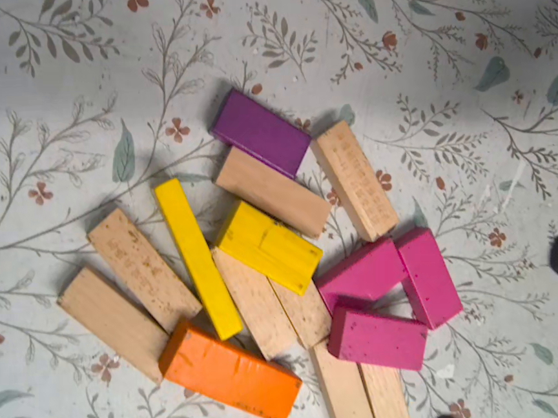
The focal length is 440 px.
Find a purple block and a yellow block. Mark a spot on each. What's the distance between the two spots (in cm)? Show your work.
Purple block: pixel (248, 128), depth ~ 26.5 cm
Yellow block: pixel (256, 238), depth ~ 25.1 cm
Difference in the image plane ~ 6.2 cm
Depth difference = 26.5 - 25.1 = 1.4 cm
Straight-line distance = sqrt(difference in the image plane**2 + depth difference**2) = sqrt(6.2**2 + 1.4**2) = 6.4 cm
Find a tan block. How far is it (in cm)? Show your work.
Pixel: (140, 268)
Edges: (101, 222), (182, 318)
Span in pixels = sqrt((182 - 101)**2 + (318 - 222)**2) = 126 px
Actual span ~ 7.0 cm
Distance = focal length * actual span / span in pixels = 440 * 7.0 / 126 = 24.4 cm
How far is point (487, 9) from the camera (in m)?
0.322
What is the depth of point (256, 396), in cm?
25.9
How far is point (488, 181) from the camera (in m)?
0.322
